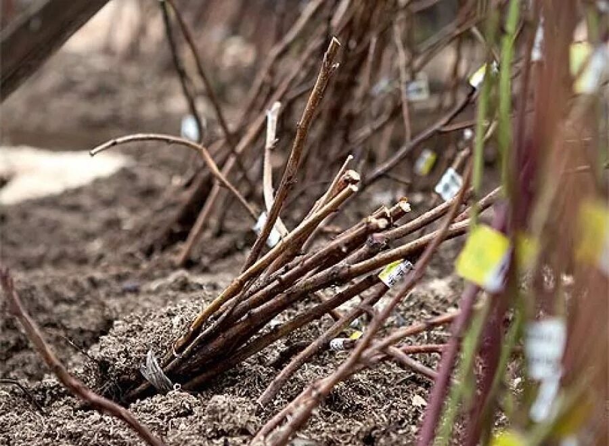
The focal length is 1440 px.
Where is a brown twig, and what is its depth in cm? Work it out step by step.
Pixel: (297, 149)
Edges: (246, 269), (335, 39)
Size in the image = sqrt((335 - 246)^2 + (269 - 39)^2) = 247 px
Real size ≈ 21.3 cm
Depth = focal length * real size / size in the image = 1440 * 21.3 / 247 = 124.2 cm
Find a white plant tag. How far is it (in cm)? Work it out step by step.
Pixel: (545, 347)
Edges: (540, 379), (549, 318)
Size in the image = sqrt((549 - 540)^2 + (379 - 318)^2) = 62 px
Real size ≈ 4.1 cm
Depth = focal length * real size / size in the image = 1440 * 4.1 / 62 = 95.2 cm
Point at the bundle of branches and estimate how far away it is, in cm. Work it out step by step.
Pixel: (303, 269)
Edges: (127, 396), (468, 174)
Size in the image = sqrt((468 - 127)^2 + (396 - 174)^2) = 407 px
Real size ≈ 34.6 cm
Depth = focal length * real size / size in the image = 1440 * 34.6 / 407 = 122.4 cm
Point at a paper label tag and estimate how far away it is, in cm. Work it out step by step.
Pixel: (484, 258)
Edges: (484, 288), (486, 226)
Size in the image = sqrt((486 - 484)^2 + (288 - 226)^2) = 62 px
Real size ≈ 4.2 cm
Depth = focal length * real size / size in the image = 1440 * 4.2 / 62 = 97.5 cm
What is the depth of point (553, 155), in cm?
94.3
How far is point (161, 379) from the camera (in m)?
1.256
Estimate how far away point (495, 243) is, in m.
0.978
